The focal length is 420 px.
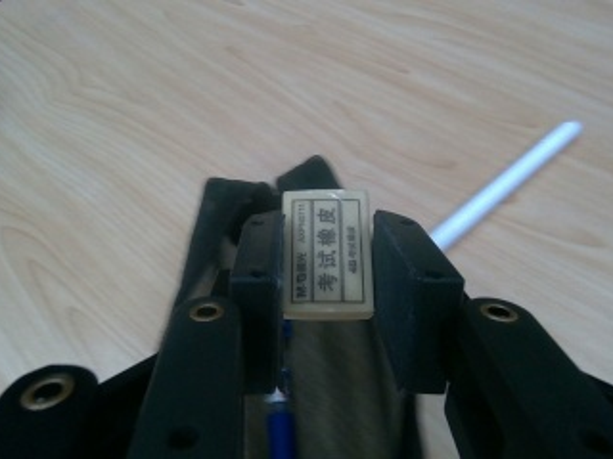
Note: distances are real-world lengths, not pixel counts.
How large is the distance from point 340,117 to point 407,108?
4.8 cm

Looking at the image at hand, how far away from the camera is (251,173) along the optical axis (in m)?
0.280

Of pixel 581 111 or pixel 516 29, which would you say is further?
pixel 516 29

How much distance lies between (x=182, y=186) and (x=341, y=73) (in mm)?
152

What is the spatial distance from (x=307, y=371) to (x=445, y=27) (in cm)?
29.8

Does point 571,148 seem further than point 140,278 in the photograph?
Yes

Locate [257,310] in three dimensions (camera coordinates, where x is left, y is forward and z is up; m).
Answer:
(0.009, 0.075, -0.015)

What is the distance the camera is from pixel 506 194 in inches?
9.89

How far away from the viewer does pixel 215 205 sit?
0.622 ft

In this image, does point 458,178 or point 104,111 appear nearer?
point 458,178

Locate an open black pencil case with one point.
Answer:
[217,215]

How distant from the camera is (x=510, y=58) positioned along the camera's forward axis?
1.058ft

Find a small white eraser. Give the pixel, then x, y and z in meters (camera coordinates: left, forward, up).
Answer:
(326, 251), at (-0.005, 0.105, -0.006)

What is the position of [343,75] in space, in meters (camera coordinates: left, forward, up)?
(-0.029, 0.324, 0.120)

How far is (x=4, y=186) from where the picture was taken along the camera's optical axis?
289 mm

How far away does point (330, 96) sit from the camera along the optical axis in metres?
0.314

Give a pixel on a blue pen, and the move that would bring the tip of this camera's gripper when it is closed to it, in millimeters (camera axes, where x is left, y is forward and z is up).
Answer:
(282, 427), offset (15, 81, -86)

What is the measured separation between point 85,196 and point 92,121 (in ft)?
0.244

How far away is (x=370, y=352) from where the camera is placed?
21.3cm

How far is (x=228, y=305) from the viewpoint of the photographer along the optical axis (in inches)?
2.84
